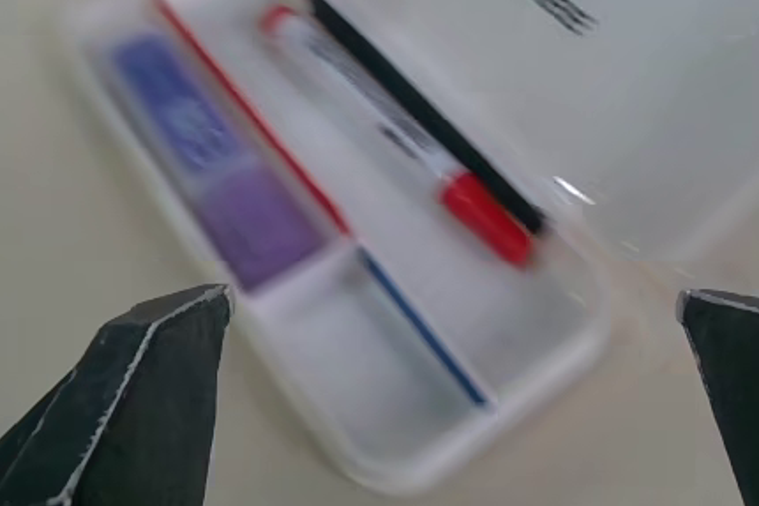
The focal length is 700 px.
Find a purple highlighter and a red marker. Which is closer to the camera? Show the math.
Purple highlighter: pixel (258, 228), depth ≈ 20.0 cm
Red marker: pixel (300, 39), depth ≈ 24.5 cm
Comparison: 20.0 < 24.5
Closer to the camera: purple highlighter
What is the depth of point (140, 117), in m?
0.224
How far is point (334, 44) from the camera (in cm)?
24.9
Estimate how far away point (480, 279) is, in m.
0.204
